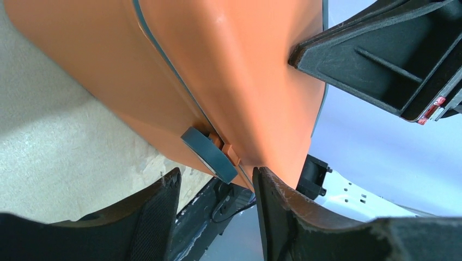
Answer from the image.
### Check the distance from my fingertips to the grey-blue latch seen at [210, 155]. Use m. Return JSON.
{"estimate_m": 0.022}

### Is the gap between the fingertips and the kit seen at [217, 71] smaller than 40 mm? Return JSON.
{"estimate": false}

